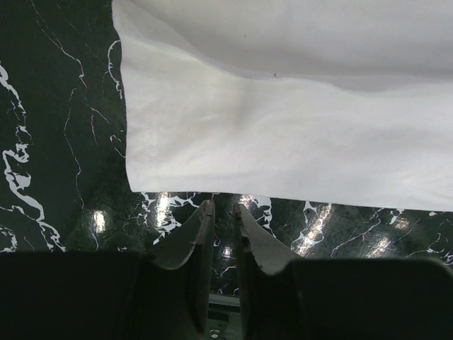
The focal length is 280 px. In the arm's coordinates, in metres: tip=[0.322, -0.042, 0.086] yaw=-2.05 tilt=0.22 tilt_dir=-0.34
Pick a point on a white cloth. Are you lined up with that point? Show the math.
White cloth: pixel (318, 100)
Where the gripper would land: (228, 143)
Error right in the picture ≈ 0.058 m
Error up in the picture ≈ 0.037 m
Picture right, in the arm's axes = (cos(yaw), sin(yaw)) = (cos(-2.05), sin(-2.05)) = (-0.461, -0.887)
Picture up, in the arm's axes = (-sin(yaw), cos(yaw)) = (0.887, -0.461)
Move = error right · picture right + error up · picture up = 0.058 · (-0.461, -0.887) + 0.037 · (0.887, -0.461) = (0.006, -0.069) m
New position = tip + move = (0.322, -0.042) + (0.006, -0.069) = (0.328, -0.111) m
Length of the move = √(0.006² + (-0.069)²) = 0.069 m
Lined up (within 0.02 m)? 0.069 ≥ 0.02, so no
